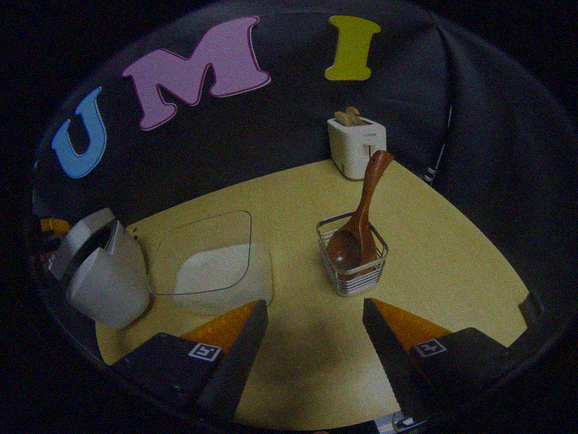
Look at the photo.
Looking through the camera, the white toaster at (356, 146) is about 44 cm away.
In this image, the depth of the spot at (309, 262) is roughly 35 cm.
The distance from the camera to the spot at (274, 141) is 57 cm.
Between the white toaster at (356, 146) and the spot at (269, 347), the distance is 51 cm.
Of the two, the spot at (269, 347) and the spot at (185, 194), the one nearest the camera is the spot at (269, 347).
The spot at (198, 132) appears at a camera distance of 45 cm.
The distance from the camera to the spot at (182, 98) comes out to 34 cm.
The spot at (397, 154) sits 63 cm from the camera.
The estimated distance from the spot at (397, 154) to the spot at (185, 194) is 81 cm.
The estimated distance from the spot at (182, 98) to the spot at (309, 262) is 52 cm.
